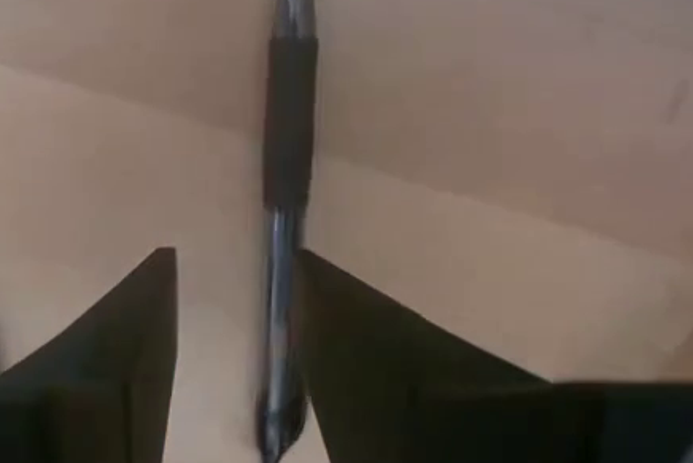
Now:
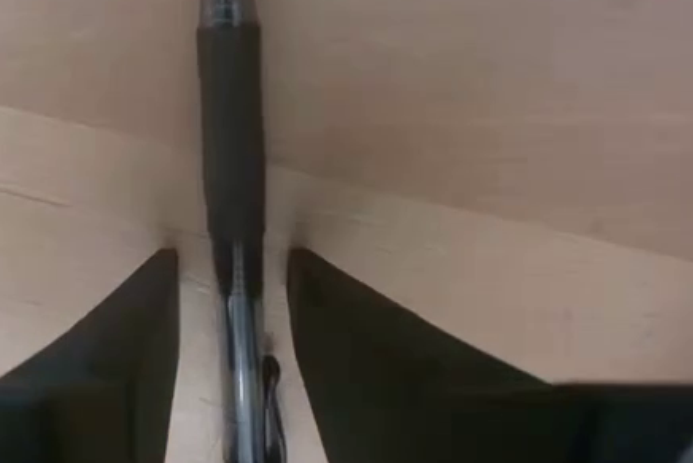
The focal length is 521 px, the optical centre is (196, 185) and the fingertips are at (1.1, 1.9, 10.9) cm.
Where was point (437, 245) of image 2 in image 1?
[442, 227]
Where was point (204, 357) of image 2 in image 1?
[245, 309]
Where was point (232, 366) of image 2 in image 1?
[269, 319]
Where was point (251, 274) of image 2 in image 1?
[295, 235]
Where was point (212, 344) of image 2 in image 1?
[253, 297]
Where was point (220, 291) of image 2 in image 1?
[264, 252]
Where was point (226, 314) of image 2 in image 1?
[268, 271]
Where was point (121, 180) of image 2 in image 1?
[191, 158]
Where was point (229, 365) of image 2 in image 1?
[267, 317]
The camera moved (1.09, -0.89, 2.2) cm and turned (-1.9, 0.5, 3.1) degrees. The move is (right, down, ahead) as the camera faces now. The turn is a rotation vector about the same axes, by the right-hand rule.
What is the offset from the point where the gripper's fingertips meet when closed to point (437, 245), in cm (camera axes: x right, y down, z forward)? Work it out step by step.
Match in image 1: (442, 227)
Lens distortion: small
With the camera's turn undone = (442, 227) rotated by (1.9, -0.5, -3.1) degrees = (437, 196)
Disparity in y = 196 − 245 = -49 px
Pixels from centre = 196 − 185 = 11 px
Depth = (focal length × move down − pixels from centre × move ahead) / disparity = (521 × (-0.89) − 11 × 2.2) / (-49) = (-463.69 − 24.2) / (-49) = -487.89 / (-49) = 10.0 cm
Right of the camera = (x − centre x) × depth / focal length = (437 − 196) × 10.0 / 521 = 4.6 cm
Down from the camera = (y − centre y) × depth / focal length = (245 − 185) × 10.0 / 521 = 1.2 cm
Offset = (right, down, depth) − fingertips = (4.6, 1.2, 10.0) − (1.1, 1.9, 10.9) = (3.5, -0.7, -0.9) cm
Is that point where the fingertips would close? maybe
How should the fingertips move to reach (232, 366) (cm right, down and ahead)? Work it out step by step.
Match in image 1: (269, 319)
Lens distortion: small
With the camera's turn undone = (269, 319) rotated by (1.9, -0.5, -3.1) degrees = (270, 297)
Disparity in y = 297 − 366 = -69 px
Pixels from centre = 297 − 185 = 112 px
Depth = (focal length × move down − pixels from centre × move ahead) / disparity = (521 × (-0.89) − 112 × 2.2) / (-69) = (-463.69 − 246.4) / (-69) = -710.09 / (-69) = 10.3 cm
Right of the camera = (x − centre x) × depth / focal length = (232 − 196) × 10.3 / 521 = 0.7 cm
Down from the camera = (y − centre y) × depth / focal length = (366 − 185) × 10.3 / 521 = 3.6 cm
Offset = (right, down, depth) − fingertips = (0.7, 3.6, 10.3) − (1.1, 1.9, 10.9) = (-0.4, 1.7, -0.6) cm
Is that point where the fingertips would close? maybe
